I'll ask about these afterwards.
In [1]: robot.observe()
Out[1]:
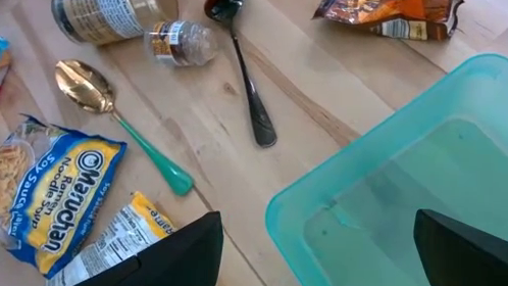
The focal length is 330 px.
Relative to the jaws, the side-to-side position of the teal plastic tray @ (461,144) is 4.7 inches right.
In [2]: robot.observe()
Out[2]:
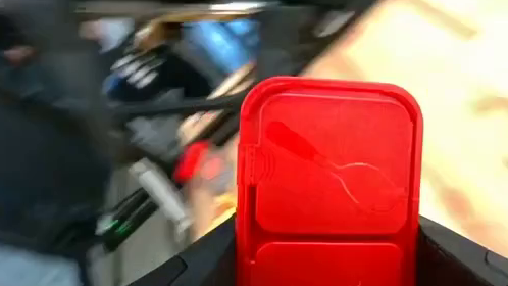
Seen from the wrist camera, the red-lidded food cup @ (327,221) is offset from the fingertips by 0.1 inches left.
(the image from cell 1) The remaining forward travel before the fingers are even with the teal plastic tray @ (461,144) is 6.2 inches.
